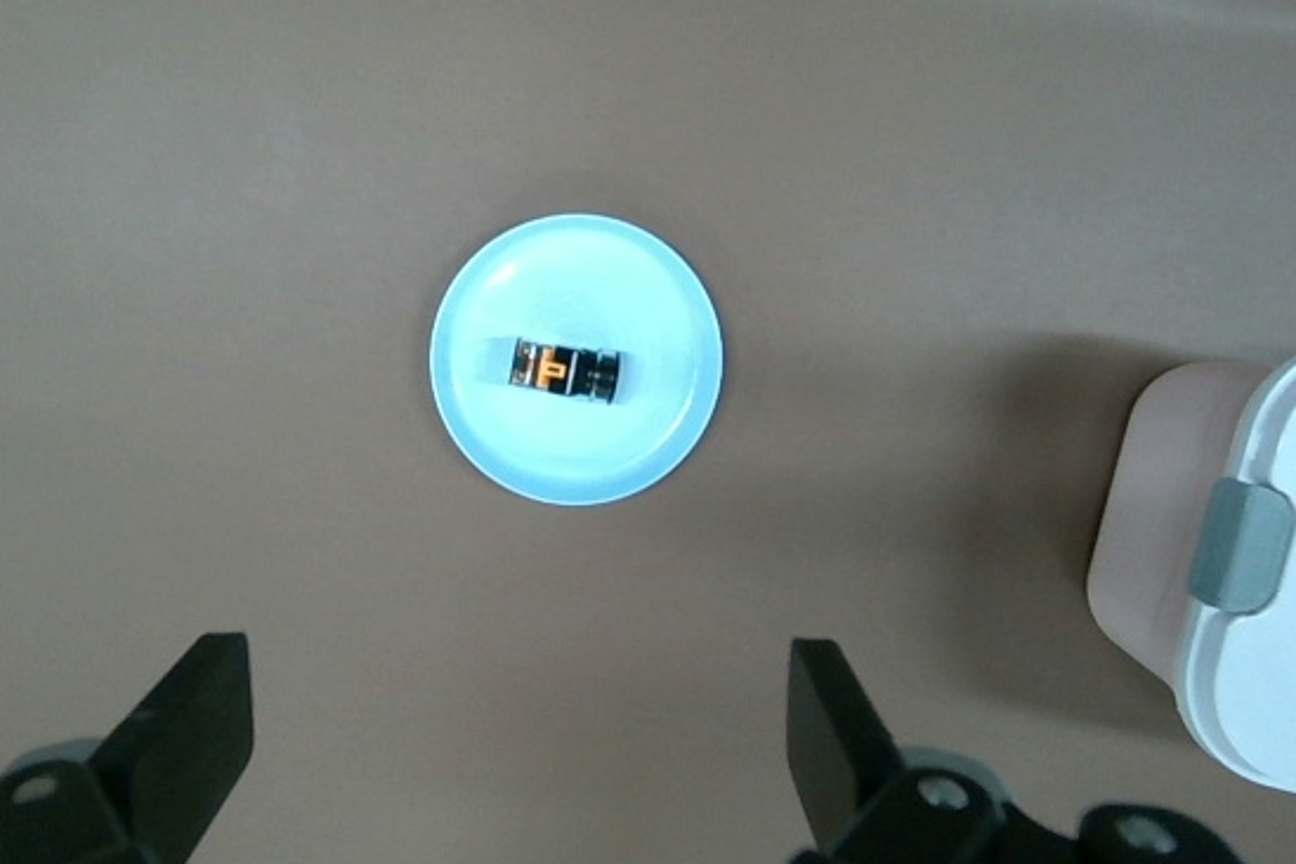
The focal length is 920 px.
The distance from the camera to the blue plate comes out to 23.4 inches.
The span of the blue plate from edge to edge is 7.4 inches.
